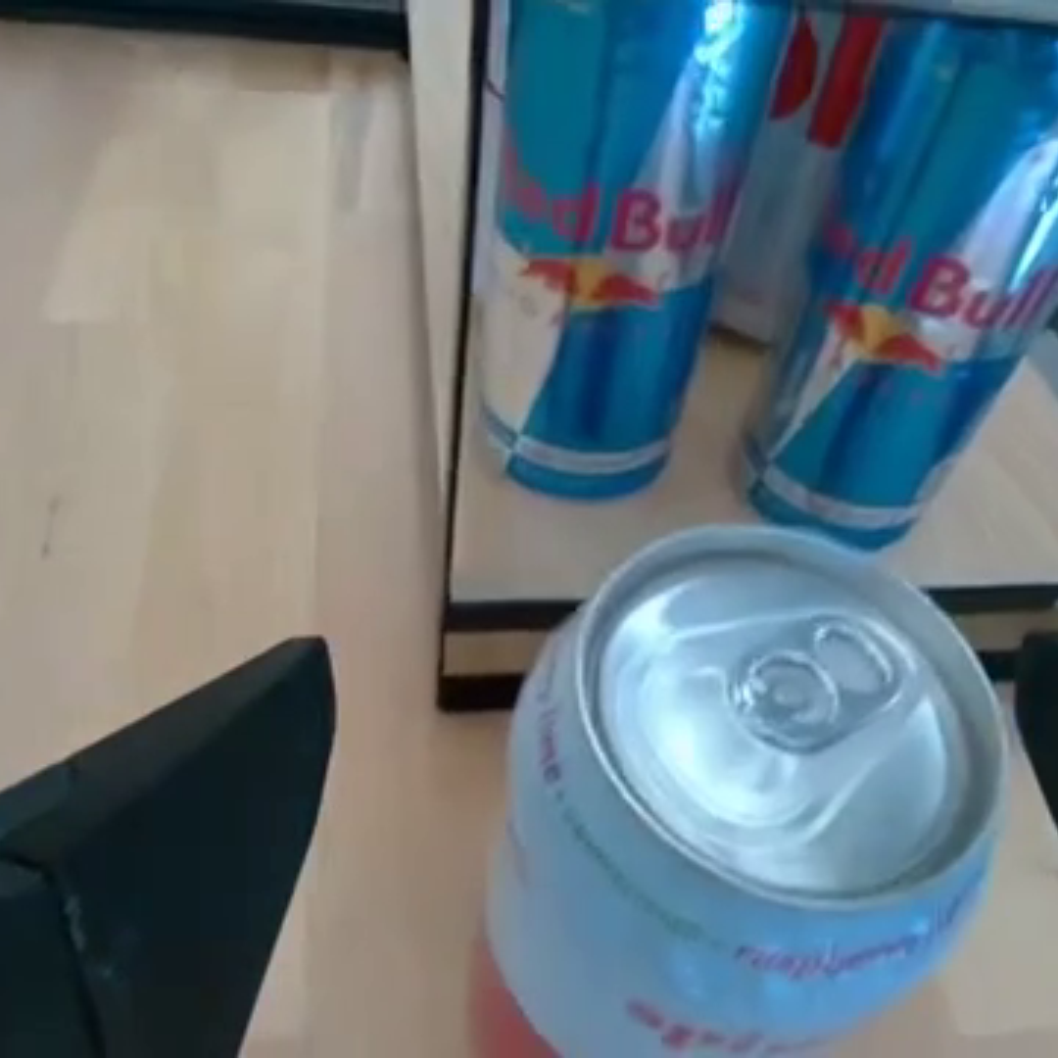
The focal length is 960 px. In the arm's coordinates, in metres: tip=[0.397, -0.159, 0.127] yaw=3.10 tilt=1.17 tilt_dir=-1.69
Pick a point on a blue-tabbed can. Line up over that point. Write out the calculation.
Blue-tabbed can: at (1018, 116)
Where the gripper would land: (654, 722)
Error right in the picture ~ 0.055 m
Error up in the picture ~ 0.091 m
Picture right, in the arm's axes = (cos(yaw), sin(yaw)) = (cos(3.10), sin(3.10)) = (-0.999, 0.042)
Picture up, in the arm's axes = (-sin(yaw), cos(yaw)) = (-0.042, -0.999)
Move = error right * picture right + error up * picture up = 0.055 * (-0.999, 0.042) + 0.091 * (-0.042, -0.999) = (-0.059, -0.089) m
Goal = tip + move = (0.397, -0.159) + (-0.059, -0.089) = (0.338, -0.248) m
Length of the move = sqrt((-0.059)**2 + (-0.089)**2) = 0.107 m
Lined up before moving (within 0.02 m)? 0.107 >= 0.02, so no
